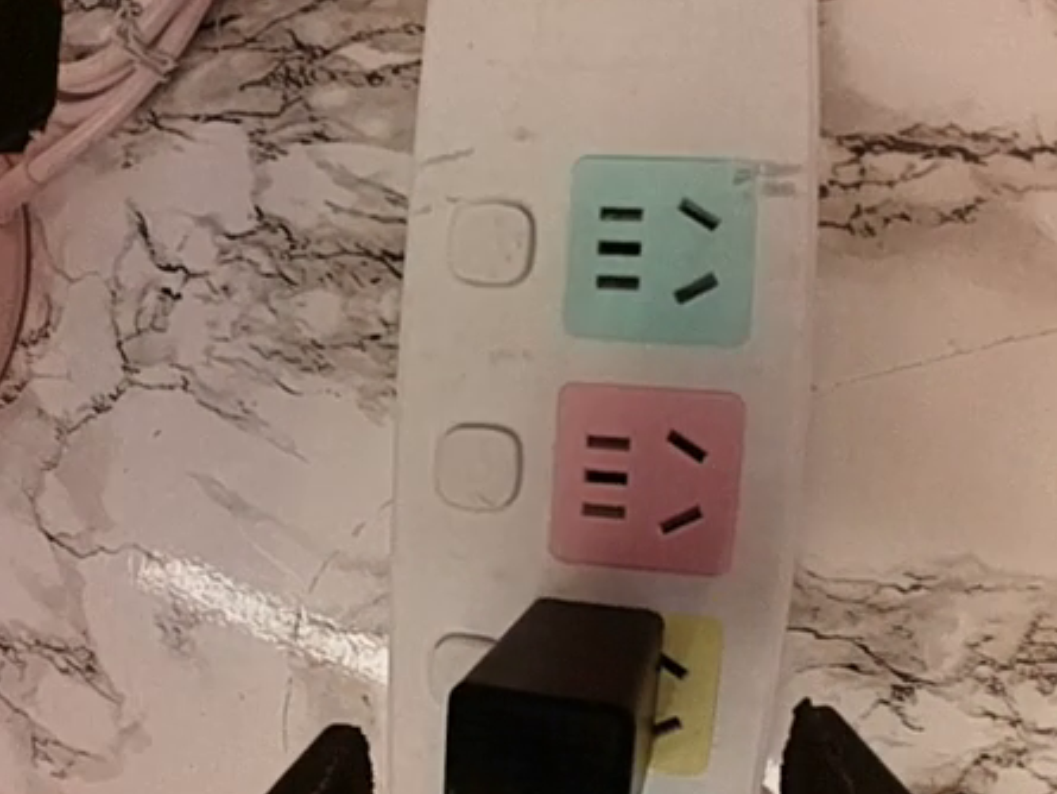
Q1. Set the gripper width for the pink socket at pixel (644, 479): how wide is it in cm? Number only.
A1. 3.4

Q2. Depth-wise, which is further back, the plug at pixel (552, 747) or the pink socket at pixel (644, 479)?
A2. pink socket

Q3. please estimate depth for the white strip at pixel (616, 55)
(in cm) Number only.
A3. 14.8

